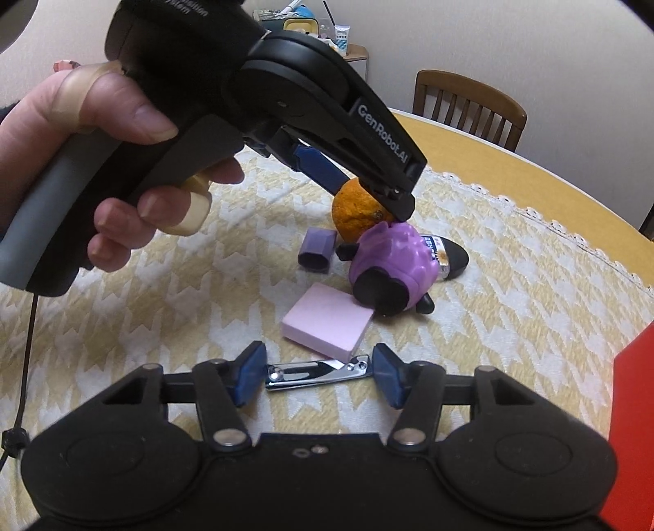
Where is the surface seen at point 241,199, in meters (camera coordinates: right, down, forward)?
(-0.073, -0.074, 0.268)

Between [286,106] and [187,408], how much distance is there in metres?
0.15

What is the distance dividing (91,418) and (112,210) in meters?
0.07

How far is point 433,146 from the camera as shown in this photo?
36.5 cm

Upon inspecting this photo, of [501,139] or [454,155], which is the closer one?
[454,155]

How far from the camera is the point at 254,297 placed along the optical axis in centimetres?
19.5

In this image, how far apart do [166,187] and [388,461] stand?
0.12 metres

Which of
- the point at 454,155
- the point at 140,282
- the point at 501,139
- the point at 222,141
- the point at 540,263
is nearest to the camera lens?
the point at 222,141

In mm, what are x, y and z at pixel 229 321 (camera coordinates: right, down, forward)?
(-56, 26, 182)

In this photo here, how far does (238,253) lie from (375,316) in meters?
0.11

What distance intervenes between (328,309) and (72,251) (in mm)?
136

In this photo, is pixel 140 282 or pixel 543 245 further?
pixel 543 245

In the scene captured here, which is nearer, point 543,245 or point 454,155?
point 543,245

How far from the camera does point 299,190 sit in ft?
0.91

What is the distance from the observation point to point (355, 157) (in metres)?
0.11

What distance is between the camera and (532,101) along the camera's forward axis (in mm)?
727

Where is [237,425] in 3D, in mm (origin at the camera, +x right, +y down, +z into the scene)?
(-18, 33, 60)

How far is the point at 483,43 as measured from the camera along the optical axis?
2.258 ft

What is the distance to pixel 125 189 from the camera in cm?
9.6

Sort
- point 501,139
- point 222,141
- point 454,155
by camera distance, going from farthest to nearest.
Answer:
point 501,139, point 454,155, point 222,141

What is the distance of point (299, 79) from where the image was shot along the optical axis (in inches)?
3.00

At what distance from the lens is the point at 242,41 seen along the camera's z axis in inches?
2.89

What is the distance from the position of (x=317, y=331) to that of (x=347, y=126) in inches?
4.13
